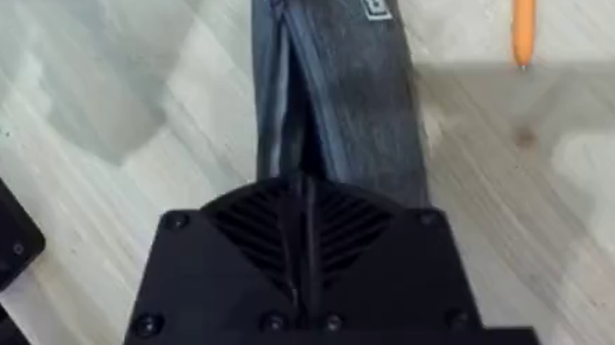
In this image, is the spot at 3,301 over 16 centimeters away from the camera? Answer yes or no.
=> Yes.
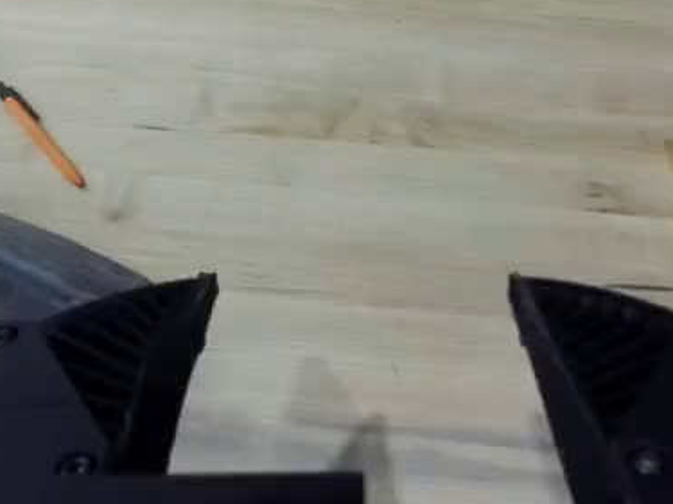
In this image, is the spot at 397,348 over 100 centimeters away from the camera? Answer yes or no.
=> No.
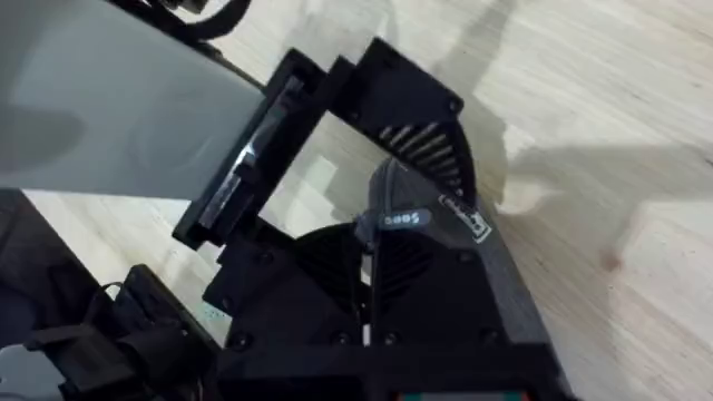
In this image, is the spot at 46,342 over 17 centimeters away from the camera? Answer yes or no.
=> Yes.
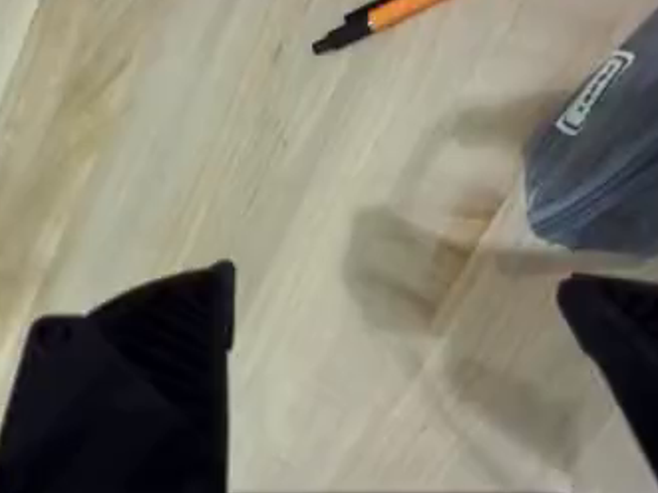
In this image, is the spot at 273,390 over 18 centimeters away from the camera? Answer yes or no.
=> Yes.
